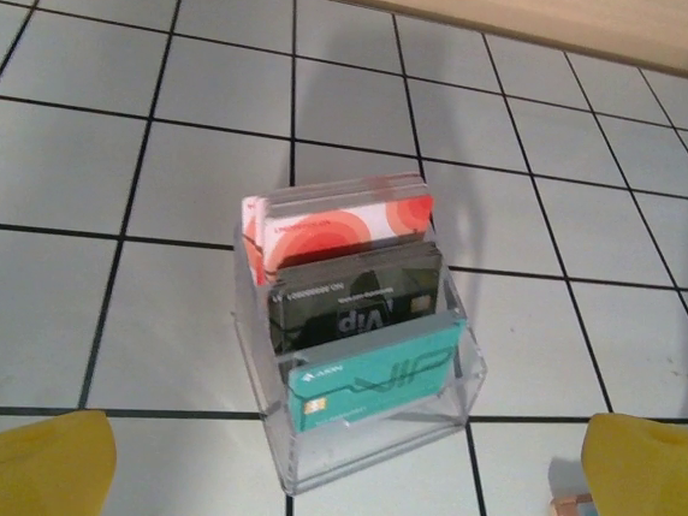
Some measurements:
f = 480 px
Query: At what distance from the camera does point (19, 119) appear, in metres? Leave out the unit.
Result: 0.300
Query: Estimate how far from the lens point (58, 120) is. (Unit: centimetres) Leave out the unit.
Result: 30.7
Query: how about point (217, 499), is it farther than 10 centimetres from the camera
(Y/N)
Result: Y
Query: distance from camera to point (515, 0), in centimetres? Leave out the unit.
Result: 51.0
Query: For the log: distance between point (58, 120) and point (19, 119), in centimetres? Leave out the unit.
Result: 2.2
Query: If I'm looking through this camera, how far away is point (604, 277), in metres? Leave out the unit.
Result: 0.353
